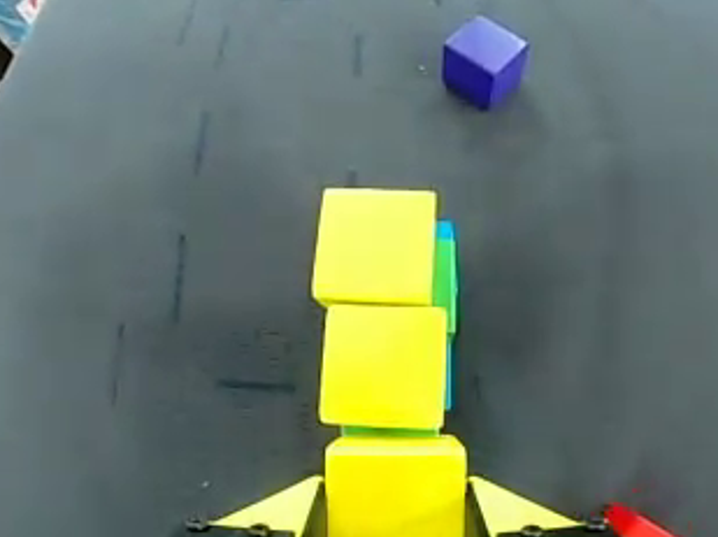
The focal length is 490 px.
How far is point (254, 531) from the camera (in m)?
0.084
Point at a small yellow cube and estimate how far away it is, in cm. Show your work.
Location: (384, 363)
Edges: (323, 363), (444, 369)
Size in the image = √((444 − 323)² + (369 − 363)²) = 121 px
Real size ≈ 3.0 cm
Depth = focal length × real size / size in the image = 490 × 3.0 / 121 = 12.1 cm
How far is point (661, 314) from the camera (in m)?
0.204
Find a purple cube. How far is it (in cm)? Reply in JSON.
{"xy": [482, 54], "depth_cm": 20.7}
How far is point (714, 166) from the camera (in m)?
0.219
